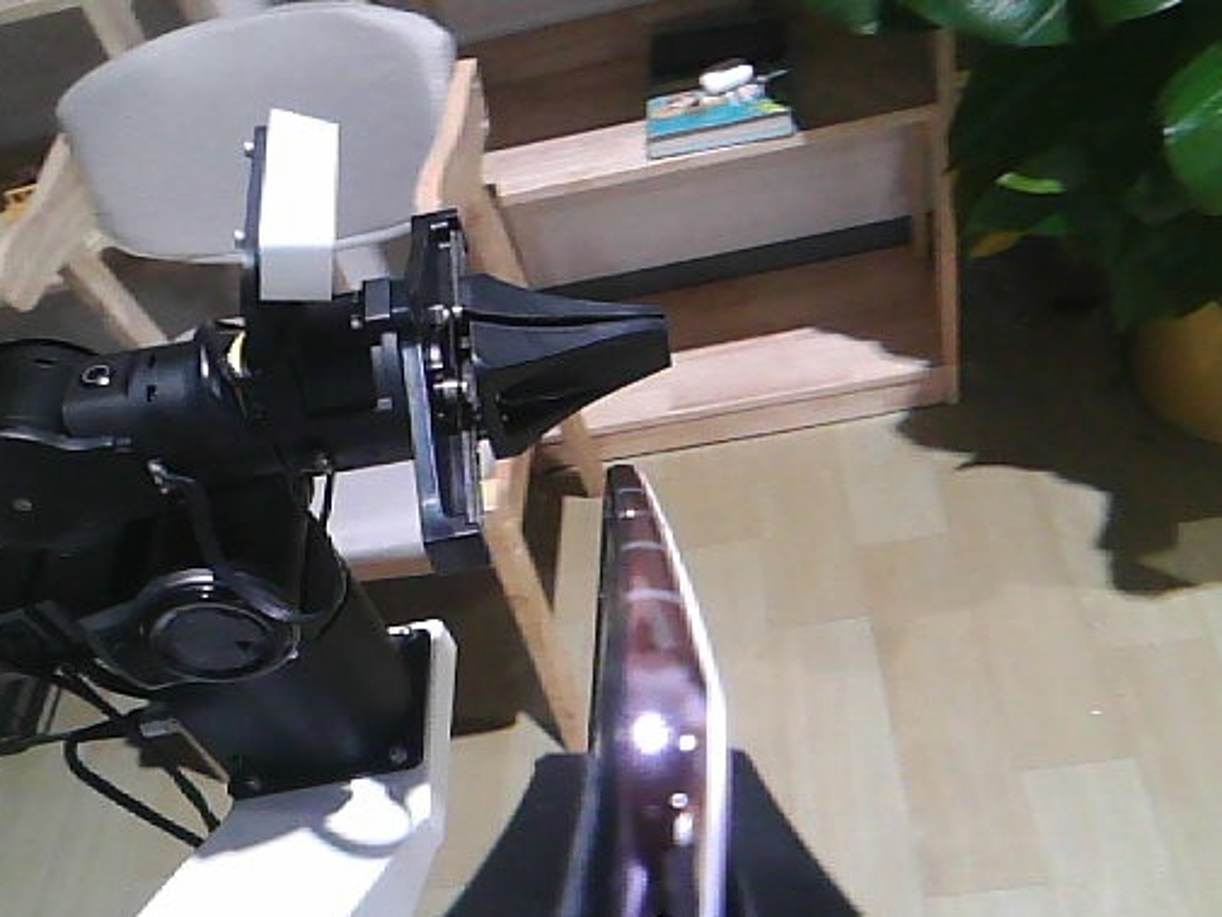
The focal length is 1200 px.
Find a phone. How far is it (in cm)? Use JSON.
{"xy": [647, 603], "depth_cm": 12.9}
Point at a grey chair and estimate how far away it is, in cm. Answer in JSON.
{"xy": [231, 112], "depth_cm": 134.5}
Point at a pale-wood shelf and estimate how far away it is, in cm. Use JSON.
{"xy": [765, 385], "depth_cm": 178.4}
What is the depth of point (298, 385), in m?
0.410
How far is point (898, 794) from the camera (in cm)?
136.2
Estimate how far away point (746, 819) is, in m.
0.101
